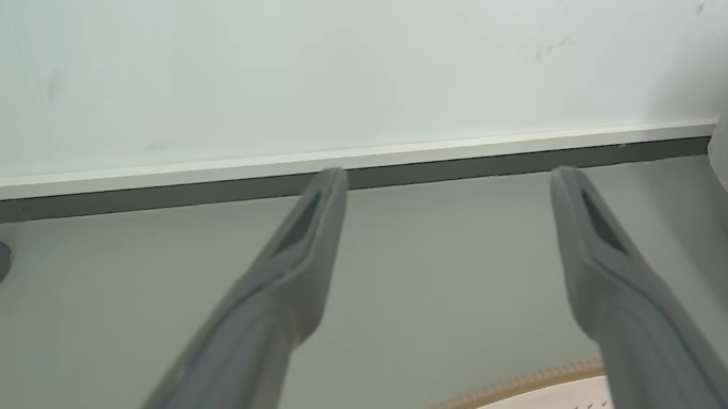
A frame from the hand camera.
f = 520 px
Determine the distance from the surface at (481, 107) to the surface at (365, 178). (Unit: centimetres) Roughly 19.3 cm.
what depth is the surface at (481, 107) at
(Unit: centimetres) Roughly 66.3 cm.
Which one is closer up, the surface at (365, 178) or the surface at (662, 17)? The surface at (662, 17).
